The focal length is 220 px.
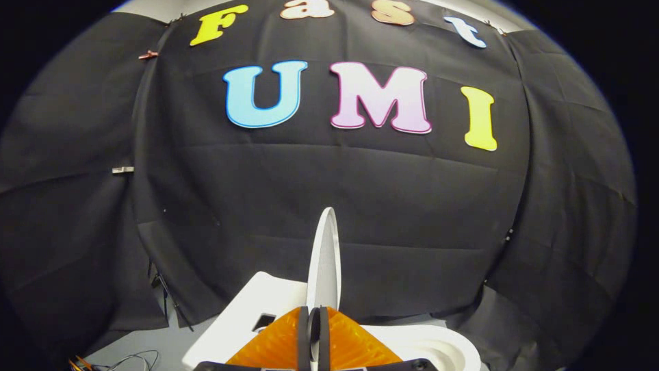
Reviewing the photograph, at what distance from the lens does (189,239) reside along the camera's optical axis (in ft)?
2.83

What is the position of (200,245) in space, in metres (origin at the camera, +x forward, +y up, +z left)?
(0.869, -0.306, 0.608)

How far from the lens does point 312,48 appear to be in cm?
70.7

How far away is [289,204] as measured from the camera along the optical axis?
0.82 m

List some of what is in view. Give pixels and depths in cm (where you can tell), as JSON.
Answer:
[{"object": "toilet lid", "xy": [324, 257]}, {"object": "tank", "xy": [245, 312], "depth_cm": 39.5}, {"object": "open toilet bowl", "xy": [450, 356]}]

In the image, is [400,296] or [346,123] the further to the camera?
[400,296]

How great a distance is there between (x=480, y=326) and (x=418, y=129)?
48.34 inches

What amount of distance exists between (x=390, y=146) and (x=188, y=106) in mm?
843

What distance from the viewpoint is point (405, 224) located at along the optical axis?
2.691 feet

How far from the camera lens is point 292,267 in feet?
2.87

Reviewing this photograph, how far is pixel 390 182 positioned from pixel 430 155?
202 millimetres

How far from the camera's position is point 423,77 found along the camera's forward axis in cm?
71.2

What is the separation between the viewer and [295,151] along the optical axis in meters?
0.78

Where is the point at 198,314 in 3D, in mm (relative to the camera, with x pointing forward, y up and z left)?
(913, -856, 780)

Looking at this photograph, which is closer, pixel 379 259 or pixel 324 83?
pixel 324 83

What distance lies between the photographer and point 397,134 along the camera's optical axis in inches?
29.88

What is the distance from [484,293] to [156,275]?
1.94 m
